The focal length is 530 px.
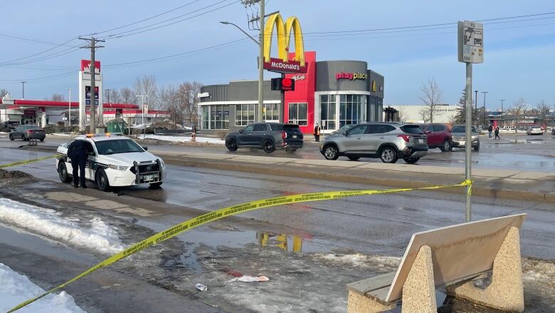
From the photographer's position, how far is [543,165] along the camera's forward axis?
71.2 ft

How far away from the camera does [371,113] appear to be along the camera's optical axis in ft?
193

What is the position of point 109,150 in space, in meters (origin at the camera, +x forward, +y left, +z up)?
(14.69, 4.66, 0.16)

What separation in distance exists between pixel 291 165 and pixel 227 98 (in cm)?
4356

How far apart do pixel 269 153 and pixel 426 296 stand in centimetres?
2533

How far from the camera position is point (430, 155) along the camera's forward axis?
27844 millimetres

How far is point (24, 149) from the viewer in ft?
110

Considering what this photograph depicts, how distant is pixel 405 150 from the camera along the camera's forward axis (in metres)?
20.9

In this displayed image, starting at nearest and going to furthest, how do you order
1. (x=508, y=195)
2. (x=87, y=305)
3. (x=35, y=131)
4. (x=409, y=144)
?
(x=87, y=305), (x=508, y=195), (x=409, y=144), (x=35, y=131)

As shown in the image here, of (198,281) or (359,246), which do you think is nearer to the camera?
(198,281)

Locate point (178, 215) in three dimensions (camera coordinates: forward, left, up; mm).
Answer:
(10562, 1985, -1181)

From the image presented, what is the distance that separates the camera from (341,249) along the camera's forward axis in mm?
7754

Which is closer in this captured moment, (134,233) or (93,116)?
(134,233)

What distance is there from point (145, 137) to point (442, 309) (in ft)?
155

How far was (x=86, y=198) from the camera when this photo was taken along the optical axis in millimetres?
12984

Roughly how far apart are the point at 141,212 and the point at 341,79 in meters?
47.4

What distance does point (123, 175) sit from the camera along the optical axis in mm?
13773

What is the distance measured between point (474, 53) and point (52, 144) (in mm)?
38331

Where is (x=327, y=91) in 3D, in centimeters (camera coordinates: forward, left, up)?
(5659, -538, 694)

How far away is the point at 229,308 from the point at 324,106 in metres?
52.7

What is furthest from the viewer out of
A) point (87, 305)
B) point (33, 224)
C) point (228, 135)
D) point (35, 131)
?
point (35, 131)

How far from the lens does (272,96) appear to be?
2350 inches
